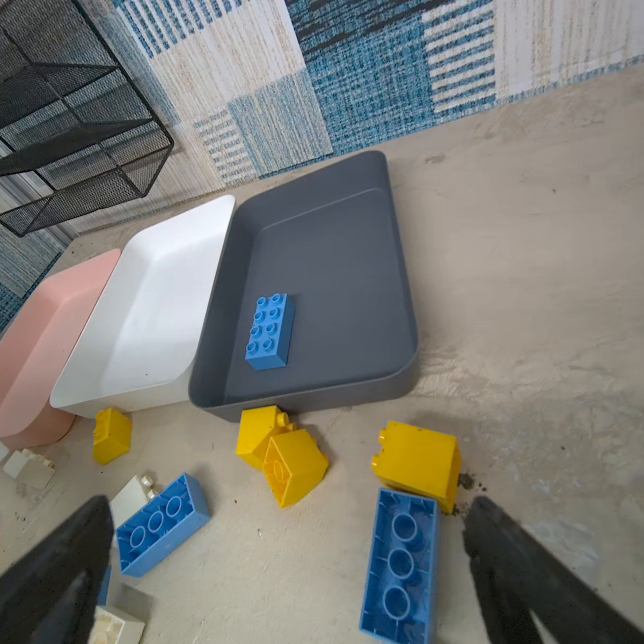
Which direction in the image, down or up, should the upturned blue brick located at (400, 563) be moved toward the yellow block located at (416, 458)? Up
To line up with the upturned blue brick located at (400, 563), should the gripper slide right or left? Right
Tell me: which way should the gripper move sideways to avoid the yellow block located at (416, 458), left or right? Left
